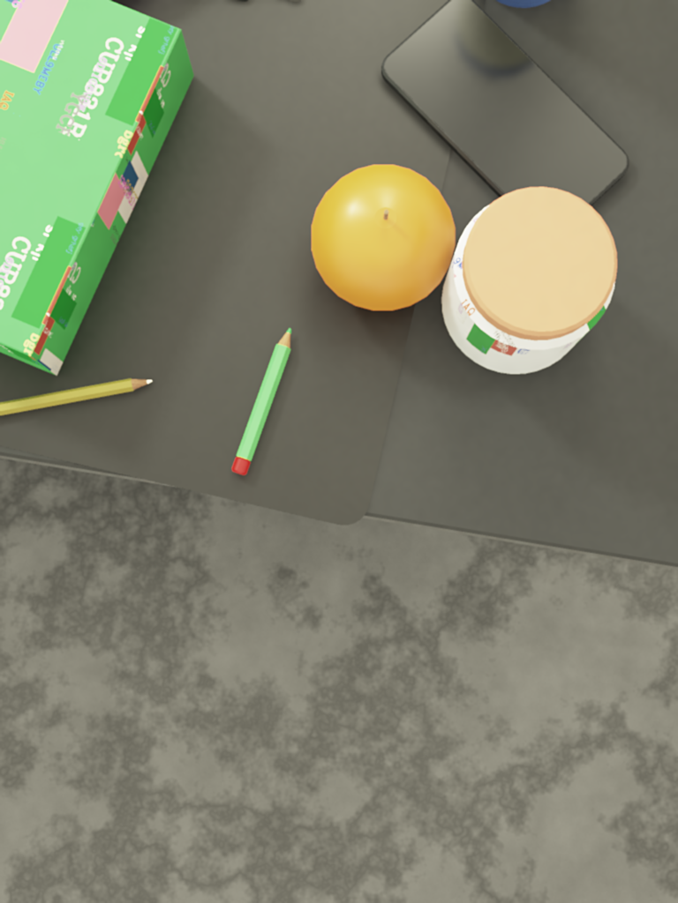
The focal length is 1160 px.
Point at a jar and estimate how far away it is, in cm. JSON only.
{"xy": [529, 279], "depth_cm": 59.8}
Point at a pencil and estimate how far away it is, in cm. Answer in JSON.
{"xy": [262, 405], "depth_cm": 67.9}
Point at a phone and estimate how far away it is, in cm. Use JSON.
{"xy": [500, 108], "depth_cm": 70.0}
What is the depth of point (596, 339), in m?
0.69
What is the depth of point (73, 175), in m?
0.64
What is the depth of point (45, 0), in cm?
65.2
